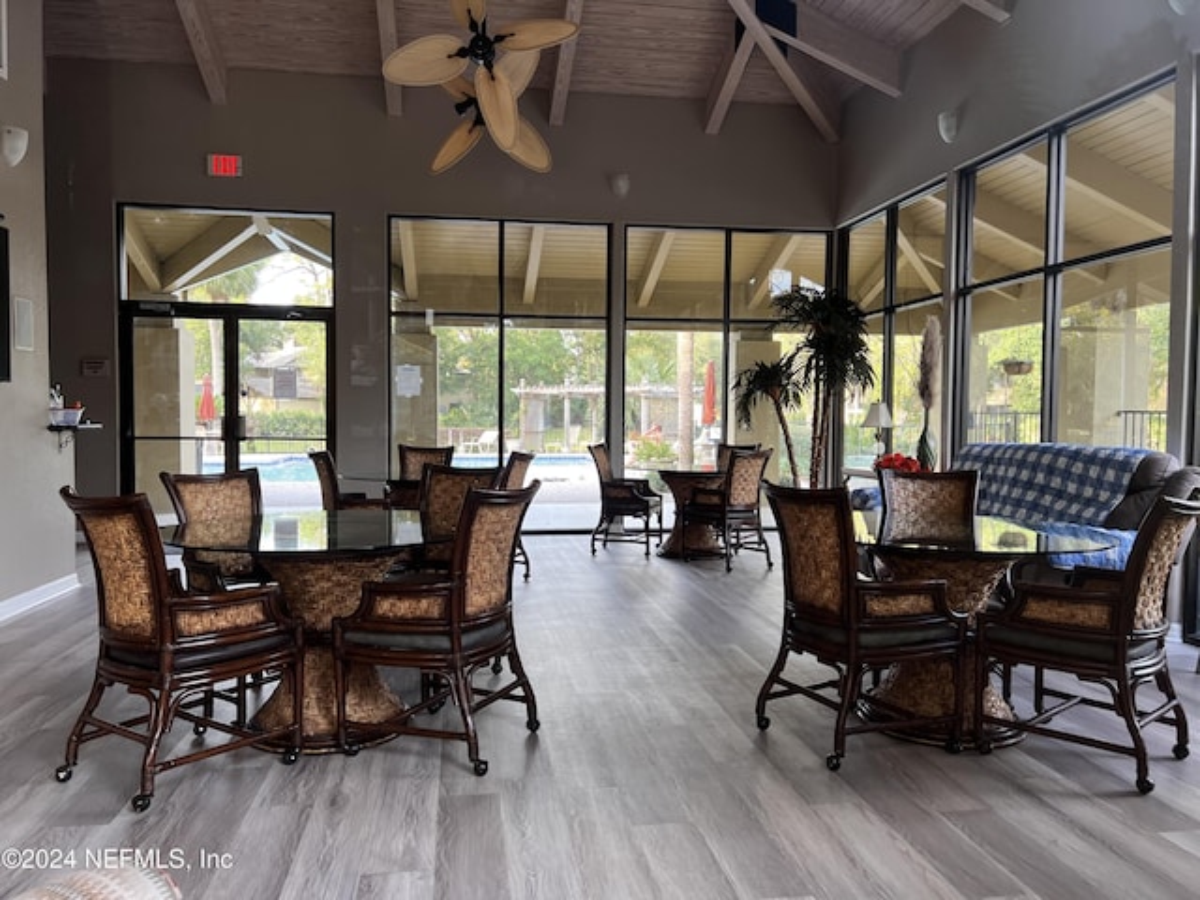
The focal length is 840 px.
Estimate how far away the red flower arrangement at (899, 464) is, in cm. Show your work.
Endpoints: (874, 464), (924, 469)
Real size ≈ 33.0 cm
Size in pixels = √((924 - 874)² + (469 - 464)²) = 50 px
Depth = focal length · real size / size in pixels = 840 · 33.0 / 50 = 554.4 cm
